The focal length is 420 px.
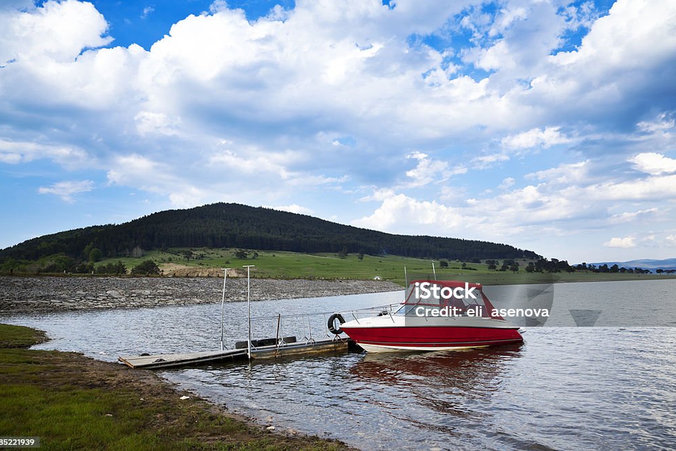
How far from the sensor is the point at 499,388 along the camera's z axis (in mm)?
18784

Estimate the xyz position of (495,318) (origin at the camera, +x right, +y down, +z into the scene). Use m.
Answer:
(11.18, 6.66, 30.17)

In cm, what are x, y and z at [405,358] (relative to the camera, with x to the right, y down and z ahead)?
(415, 816, 2592)

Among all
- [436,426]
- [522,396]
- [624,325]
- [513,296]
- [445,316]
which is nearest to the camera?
[436,426]

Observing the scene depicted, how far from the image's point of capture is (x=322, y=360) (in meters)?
26.0

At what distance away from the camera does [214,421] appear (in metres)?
12.4

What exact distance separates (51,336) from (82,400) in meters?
23.1

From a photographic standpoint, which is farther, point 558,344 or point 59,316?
point 59,316

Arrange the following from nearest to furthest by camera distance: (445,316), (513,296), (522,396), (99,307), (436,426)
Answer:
(436,426) → (522,396) → (445,316) → (99,307) → (513,296)

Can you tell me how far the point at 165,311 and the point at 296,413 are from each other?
44502 mm

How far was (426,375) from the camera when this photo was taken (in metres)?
21.4

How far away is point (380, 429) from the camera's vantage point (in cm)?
1309

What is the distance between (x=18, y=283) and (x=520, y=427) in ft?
233

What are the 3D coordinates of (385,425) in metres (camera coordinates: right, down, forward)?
(1.51, 6.37, 13.53)

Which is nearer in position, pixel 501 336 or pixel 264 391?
pixel 264 391

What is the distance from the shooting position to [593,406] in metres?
15.9

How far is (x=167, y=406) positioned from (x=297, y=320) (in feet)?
101

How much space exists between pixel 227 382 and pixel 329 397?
17.7ft

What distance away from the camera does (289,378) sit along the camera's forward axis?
20.8 metres

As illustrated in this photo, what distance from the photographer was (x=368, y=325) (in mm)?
27070

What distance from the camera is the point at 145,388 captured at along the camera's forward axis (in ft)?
54.0

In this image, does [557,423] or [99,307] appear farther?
[99,307]

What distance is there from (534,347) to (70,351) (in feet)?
98.6
